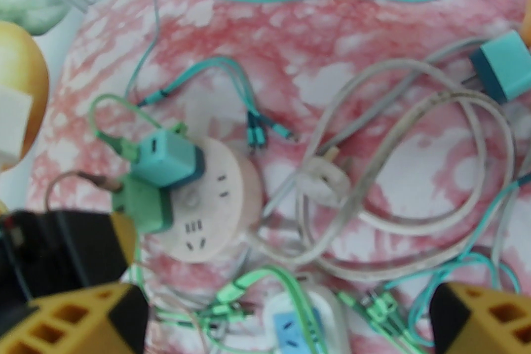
Of the white power strip and the socket, the object located closer to the end-effector's fingertips is the white power strip.
Carrying the green plug to the white power strip means a horizontal move to the right in the frame.
The green plug, as compared with the loose teal adapter, is found further to the left in the image.
In image terms, the vertical direction the loose teal adapter must move to reach the green plug is down.
